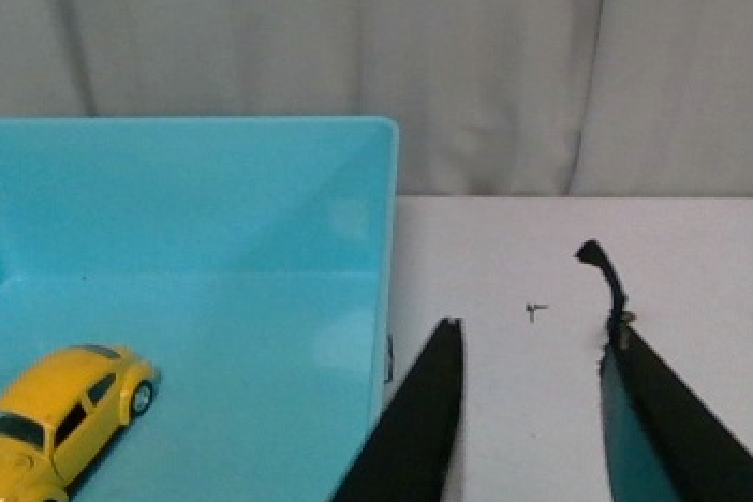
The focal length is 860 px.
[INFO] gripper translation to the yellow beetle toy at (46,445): left by 17.2 centimeters, down by 21.6 centimeters, forward by 16.6 centimeters
